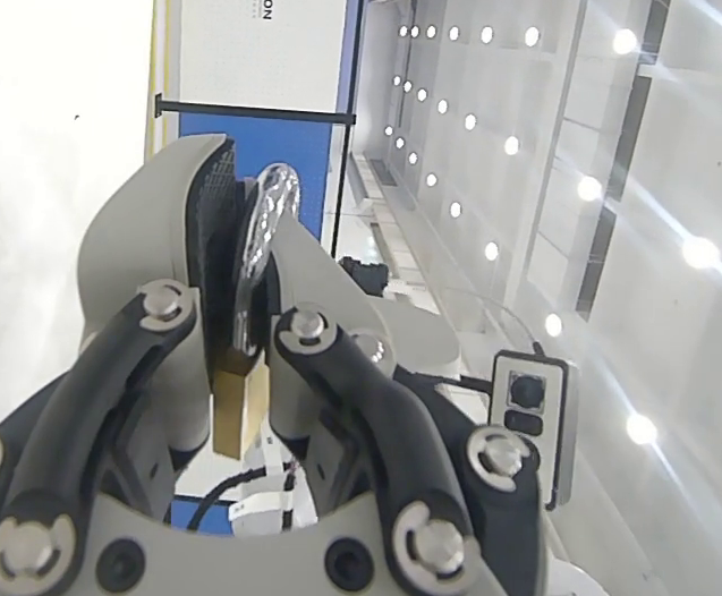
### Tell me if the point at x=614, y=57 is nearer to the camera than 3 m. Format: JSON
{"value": false}

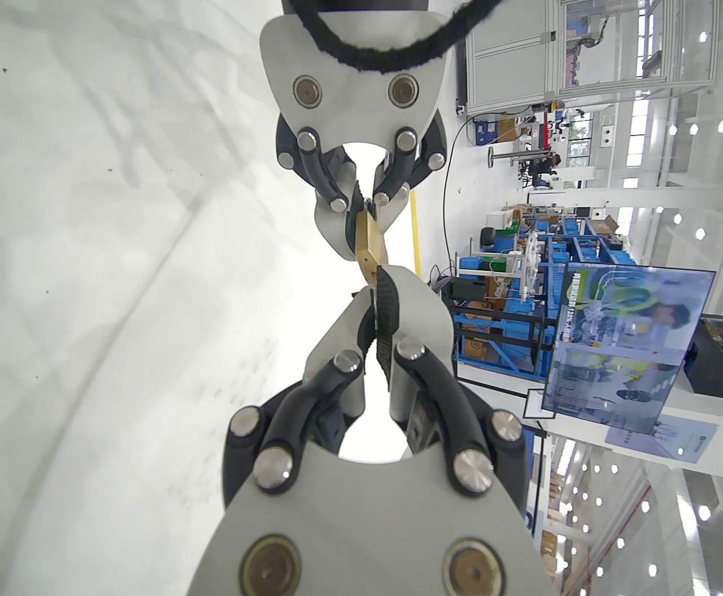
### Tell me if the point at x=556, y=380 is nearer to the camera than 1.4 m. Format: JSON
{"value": false}

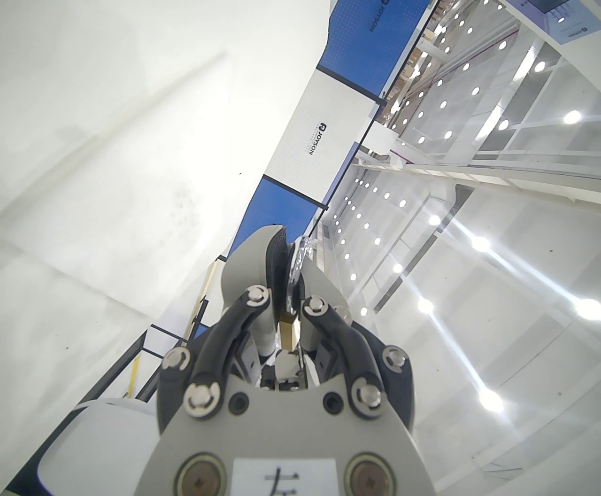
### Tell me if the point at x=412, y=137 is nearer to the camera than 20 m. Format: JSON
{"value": true}

